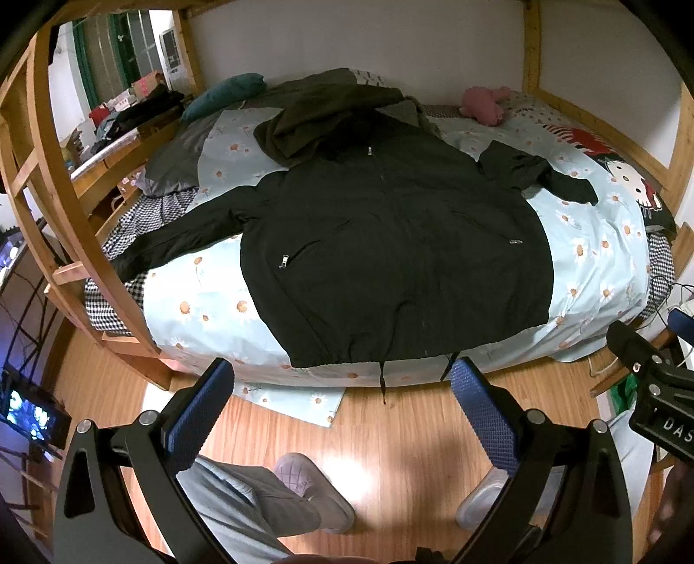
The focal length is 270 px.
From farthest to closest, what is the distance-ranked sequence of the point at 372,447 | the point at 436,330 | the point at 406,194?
the point at 372,447 > the point at 406,194 > the point at 436,330

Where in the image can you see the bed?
[598, 269]

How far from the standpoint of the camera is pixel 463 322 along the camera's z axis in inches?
15.96

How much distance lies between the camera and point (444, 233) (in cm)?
46.6

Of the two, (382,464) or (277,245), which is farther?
(382,464)

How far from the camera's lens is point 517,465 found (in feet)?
0.171

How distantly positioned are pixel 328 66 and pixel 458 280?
1.329 metres

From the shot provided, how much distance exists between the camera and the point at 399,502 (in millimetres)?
572

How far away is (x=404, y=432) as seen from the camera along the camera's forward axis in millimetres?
709

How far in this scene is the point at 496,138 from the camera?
31.75 inches

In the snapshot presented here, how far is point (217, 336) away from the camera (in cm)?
46.3

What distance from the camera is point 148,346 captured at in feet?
1.555

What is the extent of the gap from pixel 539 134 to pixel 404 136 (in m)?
0.677

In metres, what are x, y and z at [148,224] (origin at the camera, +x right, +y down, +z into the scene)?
(-0.598, -0.201, 0.634)

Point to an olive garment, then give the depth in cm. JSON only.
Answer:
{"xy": [312, 116], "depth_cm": 64.0}

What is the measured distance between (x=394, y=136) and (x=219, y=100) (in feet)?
2.630

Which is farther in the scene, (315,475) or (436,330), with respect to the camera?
(315,475)

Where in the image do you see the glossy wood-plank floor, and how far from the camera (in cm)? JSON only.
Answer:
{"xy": [390, 455], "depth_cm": 67.0}

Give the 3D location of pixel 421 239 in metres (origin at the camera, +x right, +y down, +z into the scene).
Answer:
(0.141, -0.092, 0.460)

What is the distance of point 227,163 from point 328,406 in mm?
824
